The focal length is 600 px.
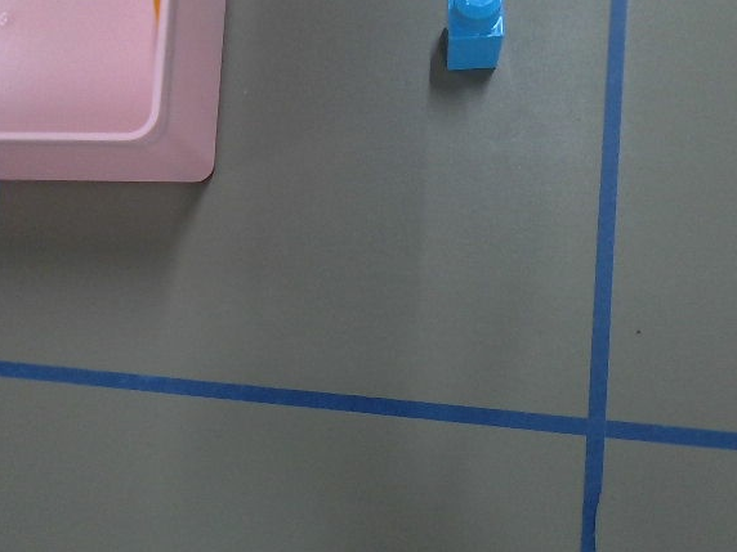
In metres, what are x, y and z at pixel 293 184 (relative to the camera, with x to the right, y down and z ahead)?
(-0.047, -0.058, 0.376)

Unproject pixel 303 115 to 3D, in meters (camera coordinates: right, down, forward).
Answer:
(-0.042, -0.103, 0.382)

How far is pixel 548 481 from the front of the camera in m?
0.339

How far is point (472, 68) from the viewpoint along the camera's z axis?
376 mm

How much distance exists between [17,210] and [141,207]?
0.084 meters

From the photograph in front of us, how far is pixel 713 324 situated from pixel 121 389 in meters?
0.355

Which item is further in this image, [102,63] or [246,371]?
[102,63]

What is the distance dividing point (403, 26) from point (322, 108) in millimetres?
75

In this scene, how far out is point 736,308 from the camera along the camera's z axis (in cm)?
34.3

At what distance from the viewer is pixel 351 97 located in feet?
1.251

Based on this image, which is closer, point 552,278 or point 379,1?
point 552,278

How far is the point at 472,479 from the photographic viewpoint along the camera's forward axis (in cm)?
34.2

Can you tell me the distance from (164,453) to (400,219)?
203 millimetres

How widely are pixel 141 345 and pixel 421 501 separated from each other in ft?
0.641

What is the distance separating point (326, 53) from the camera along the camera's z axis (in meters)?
0.387

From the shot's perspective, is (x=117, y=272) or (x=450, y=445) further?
(x=117, y=272)

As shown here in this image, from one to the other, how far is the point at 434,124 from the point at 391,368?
6.07 inches

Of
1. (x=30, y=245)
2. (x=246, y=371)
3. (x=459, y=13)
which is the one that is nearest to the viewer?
(x=459, y=13)

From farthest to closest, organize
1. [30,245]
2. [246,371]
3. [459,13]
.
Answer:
[30,245] > [246,371] > [459,13]

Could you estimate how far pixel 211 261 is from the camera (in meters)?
0.374

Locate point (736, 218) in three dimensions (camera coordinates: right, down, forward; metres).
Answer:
(0.216, -0.034, 0.350)

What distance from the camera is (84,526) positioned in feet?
1.174

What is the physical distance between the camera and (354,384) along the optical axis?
35.6 centimetres
